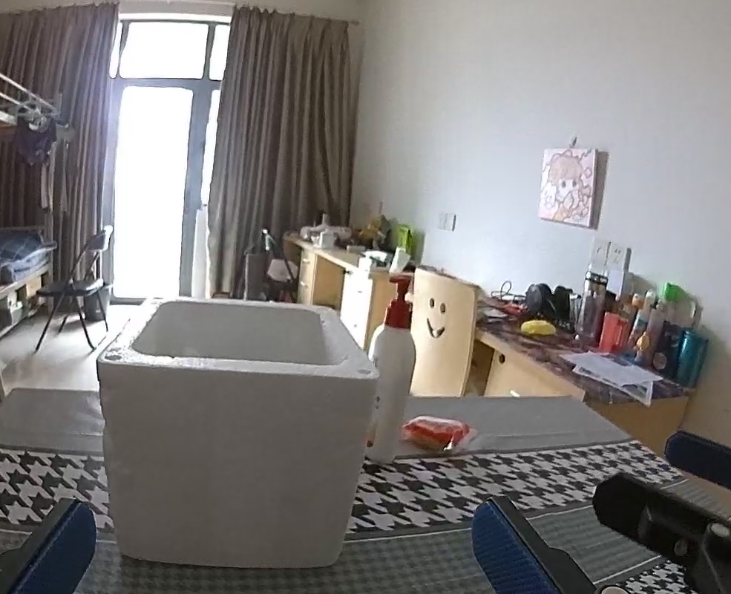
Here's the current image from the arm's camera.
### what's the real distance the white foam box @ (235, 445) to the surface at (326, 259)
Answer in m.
2.509 m

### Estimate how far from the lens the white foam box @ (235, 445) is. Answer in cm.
25.2 cm

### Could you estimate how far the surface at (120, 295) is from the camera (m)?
3.506 m

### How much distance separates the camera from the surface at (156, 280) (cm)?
361.4 cm

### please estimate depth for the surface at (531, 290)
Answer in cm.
149.1 cm

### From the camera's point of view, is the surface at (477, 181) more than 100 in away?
nope

